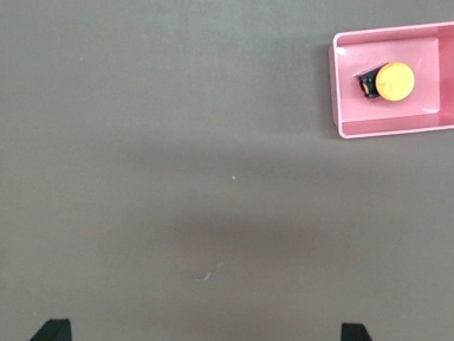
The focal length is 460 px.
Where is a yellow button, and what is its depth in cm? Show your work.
Pixel: (394, 82)
Endpoints: (381, 95), (410, 67)
Size in the image = √((410 - 381)² + (95 - 67)²) = 40 px
Real size ≈ 4.0 cm
Distance = focal length × real size / size in the image = 460 × 4.0 / 40 = 46.0 cm
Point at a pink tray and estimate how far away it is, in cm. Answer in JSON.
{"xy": [439, 50], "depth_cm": 52.9}
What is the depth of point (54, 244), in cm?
58.2
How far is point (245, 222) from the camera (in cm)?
57.5
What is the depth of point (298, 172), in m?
0.563
